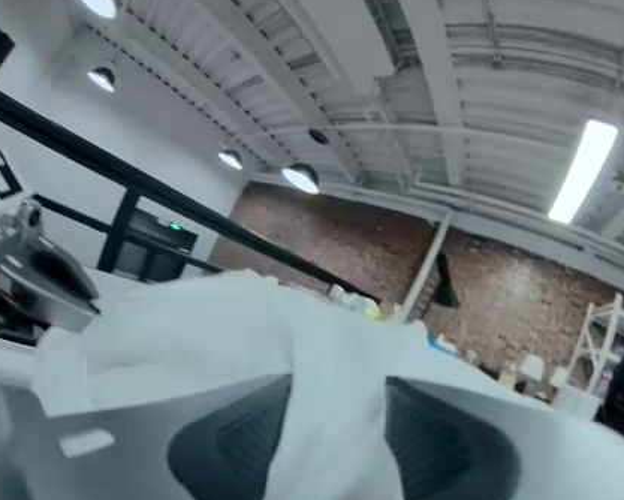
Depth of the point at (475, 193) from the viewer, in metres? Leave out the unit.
2.29
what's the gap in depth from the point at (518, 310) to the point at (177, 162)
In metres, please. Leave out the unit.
2.97
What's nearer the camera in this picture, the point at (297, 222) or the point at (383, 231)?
point at (383, 231)
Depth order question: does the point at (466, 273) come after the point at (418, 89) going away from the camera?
yes
